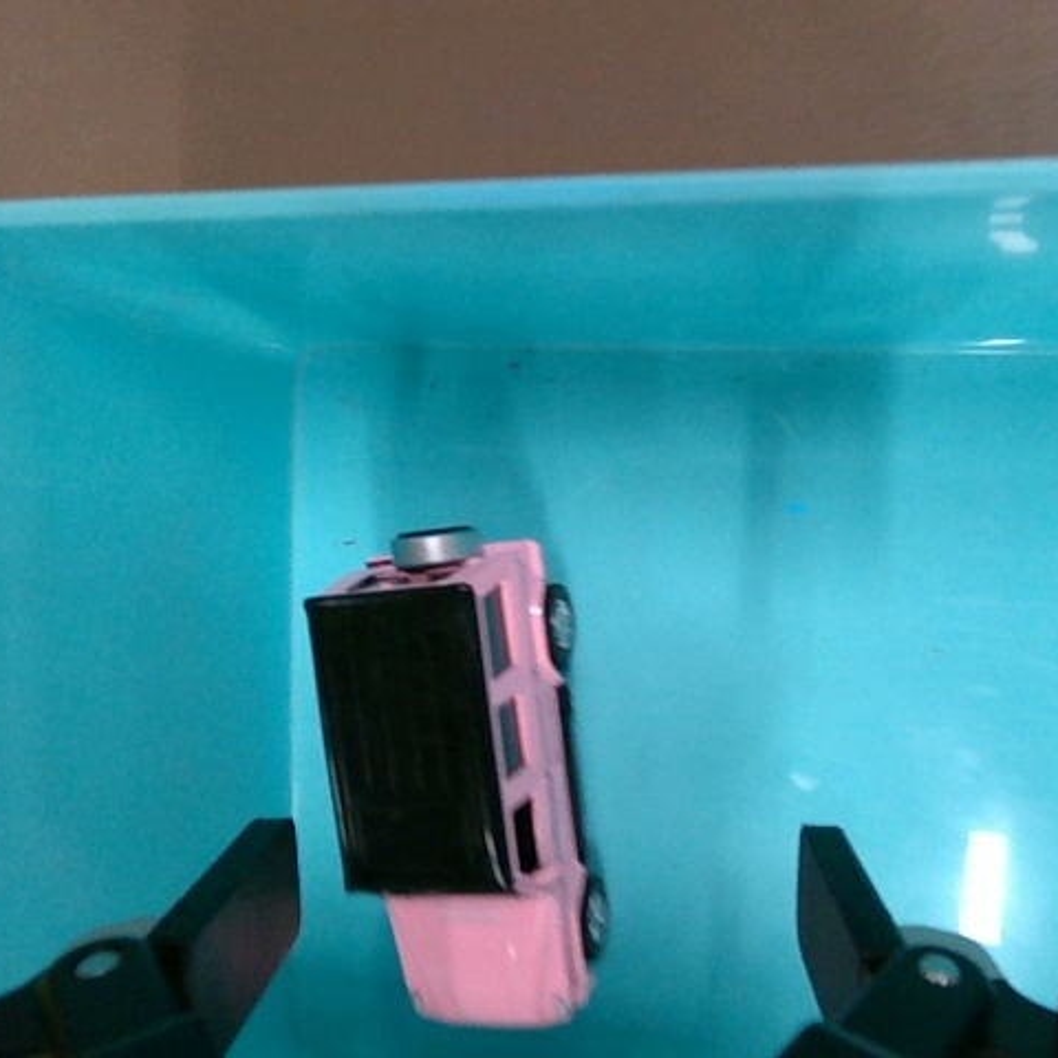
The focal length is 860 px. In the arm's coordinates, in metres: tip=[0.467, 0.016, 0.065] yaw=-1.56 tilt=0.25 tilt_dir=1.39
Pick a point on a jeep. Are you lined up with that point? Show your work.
Jeep: at (461, 776)
Spot straight below the gripper: (631, 733)
Offset right in the image ≈ -0.028 m
Offset up in the image ≈ 0.003 m
Image right, in the arm's axes = (cos(yaw), sin(yaw)) = (cos(-1.56), sin(-1.56)) = (0.011, -1.000)
Image up, in the arm's axes = (-sin(yaw), cos(yaw)) = (1.000, 0.011)
Move = offset right × image right + offset up × image up = -0.028 × (0.011, -1.000) + 0.003 × (1.000, 0.011) = (0.003, 0.028) m
Goal = tip + move = (0.467, 0.016) + (0.003, 0.028) = (0.470, 0.044) m
Length of the move = √(0.003² + 0.028²) = 0.028 m
Lined up (within 0.02 m)? 0.028 ≥ 0.02, so no
